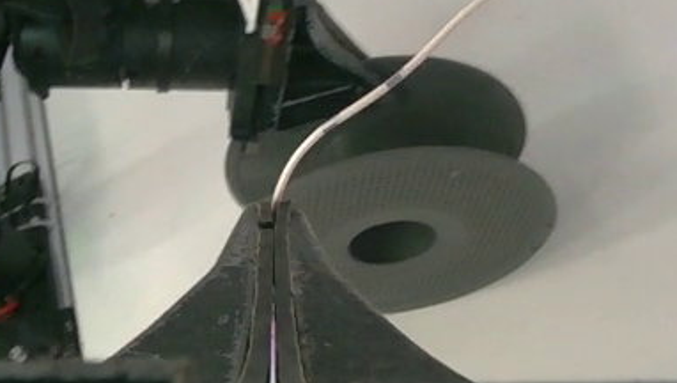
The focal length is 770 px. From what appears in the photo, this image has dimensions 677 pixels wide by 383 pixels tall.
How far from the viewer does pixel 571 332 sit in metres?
0.52

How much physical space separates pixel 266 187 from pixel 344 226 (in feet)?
0.16

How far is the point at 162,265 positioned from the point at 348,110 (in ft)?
1.04

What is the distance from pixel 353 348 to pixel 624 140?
1.766 ft

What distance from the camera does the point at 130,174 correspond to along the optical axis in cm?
70.2

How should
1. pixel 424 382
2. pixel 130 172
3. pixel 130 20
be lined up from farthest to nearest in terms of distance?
1. pixel 130 172
2. pixel 130 20
3. pixel 424 382

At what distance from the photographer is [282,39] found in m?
0.36

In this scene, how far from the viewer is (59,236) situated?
0.69 m

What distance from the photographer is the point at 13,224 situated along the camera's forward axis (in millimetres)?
694

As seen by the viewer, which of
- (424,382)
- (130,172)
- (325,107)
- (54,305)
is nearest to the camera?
(424,382)

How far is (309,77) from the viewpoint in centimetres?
39.9

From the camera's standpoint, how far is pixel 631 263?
53.4cm

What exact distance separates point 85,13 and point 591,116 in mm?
405

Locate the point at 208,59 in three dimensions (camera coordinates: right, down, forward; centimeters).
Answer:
(-6.4, -6.4, 36.4)

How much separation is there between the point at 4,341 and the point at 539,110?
1.584 feet

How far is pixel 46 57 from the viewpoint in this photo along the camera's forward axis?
34.9 cm

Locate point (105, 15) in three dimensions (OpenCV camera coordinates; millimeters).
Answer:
(-105, -79, 331)

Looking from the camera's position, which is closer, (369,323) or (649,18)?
(369,323)

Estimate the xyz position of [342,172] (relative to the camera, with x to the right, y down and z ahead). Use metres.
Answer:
(0.001, -0.010, 0.390)

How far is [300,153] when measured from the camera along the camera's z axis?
387 mm

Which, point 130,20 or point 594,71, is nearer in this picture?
point 130,20

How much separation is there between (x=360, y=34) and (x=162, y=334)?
634 millimetres

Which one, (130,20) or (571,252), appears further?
(571,252)
